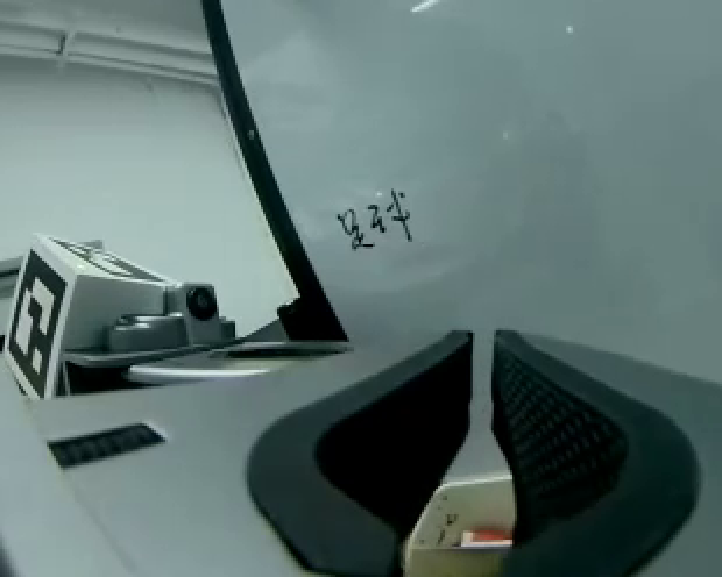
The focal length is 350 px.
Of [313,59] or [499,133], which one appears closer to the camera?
[499,133]

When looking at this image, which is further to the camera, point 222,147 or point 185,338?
point 222,147

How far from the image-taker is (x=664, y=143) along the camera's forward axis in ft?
0.364

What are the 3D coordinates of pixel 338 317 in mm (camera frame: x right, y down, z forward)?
(-15, 19, 249)

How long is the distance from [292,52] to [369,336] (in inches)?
7.49

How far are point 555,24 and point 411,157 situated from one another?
0.344 feet

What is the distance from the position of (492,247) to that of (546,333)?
0.186 feet

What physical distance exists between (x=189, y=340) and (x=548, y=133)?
0.691ft

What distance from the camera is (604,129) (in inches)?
4.87

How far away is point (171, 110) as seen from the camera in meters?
2.288

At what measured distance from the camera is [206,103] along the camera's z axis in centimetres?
249.4

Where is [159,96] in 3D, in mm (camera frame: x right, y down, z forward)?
(-1497, -1186, 2224)

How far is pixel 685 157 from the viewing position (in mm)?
108

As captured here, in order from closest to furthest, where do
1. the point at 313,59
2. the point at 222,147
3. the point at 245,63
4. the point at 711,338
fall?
the point at 711,338 < the point at 313,59 < the point at 245,63 < the point at 222,147

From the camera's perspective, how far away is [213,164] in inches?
97.61

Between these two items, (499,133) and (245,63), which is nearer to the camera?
(499,133)

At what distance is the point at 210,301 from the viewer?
0.209 meters

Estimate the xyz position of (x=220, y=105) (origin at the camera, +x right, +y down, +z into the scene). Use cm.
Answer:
(-118.6, -132.2, 258.0)

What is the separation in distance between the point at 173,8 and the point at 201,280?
2.020m

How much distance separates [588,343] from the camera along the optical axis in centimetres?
16.9

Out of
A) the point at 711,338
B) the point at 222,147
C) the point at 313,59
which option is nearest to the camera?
the point at 711,338

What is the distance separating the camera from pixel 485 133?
0.155 meters
